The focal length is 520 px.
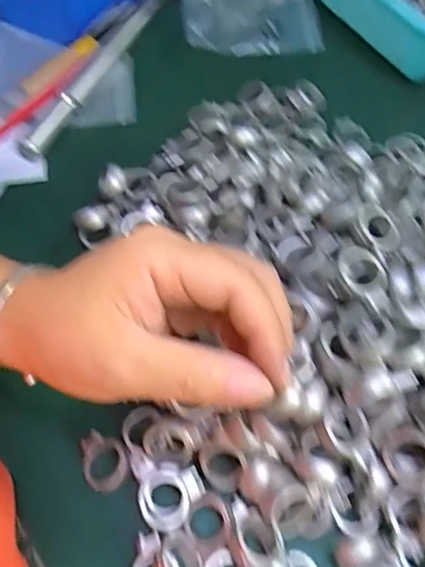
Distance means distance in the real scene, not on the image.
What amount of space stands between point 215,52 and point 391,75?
15.6cm

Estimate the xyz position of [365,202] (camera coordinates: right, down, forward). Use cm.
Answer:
(9.3, -4.9, 31.2)

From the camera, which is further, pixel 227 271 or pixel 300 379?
pixel 300 379

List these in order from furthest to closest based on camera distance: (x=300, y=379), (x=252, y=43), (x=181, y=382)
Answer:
1. (x=252, y=43)
2. (x=300, y=379)
3. (x=181, y=382)

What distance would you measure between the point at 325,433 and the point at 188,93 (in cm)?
33.1

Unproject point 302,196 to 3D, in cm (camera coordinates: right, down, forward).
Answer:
(5.8, -5.7, 33.3)

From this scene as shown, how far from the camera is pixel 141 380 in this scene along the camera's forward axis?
0.188 meters

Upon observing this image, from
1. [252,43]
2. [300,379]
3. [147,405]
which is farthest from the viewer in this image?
[252,43]

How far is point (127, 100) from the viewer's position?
1.526 feet

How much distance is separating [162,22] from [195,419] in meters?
0.357

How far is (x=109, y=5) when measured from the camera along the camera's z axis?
1.488ft

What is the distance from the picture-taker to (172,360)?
0.187 meters

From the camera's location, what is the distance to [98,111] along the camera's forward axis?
0.439 metres

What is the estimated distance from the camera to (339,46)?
453 mm

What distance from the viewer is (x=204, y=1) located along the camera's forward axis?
451 millimetres

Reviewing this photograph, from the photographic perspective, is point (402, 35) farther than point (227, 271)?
Yes

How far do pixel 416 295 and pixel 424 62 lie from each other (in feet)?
0.792

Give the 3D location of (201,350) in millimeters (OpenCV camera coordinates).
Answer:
(-4, 24, 190)

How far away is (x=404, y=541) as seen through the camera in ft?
0.869

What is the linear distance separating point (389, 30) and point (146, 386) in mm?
364

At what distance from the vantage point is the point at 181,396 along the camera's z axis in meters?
0.190

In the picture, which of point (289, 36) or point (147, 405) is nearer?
point (147, 405)

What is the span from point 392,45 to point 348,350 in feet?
0.916
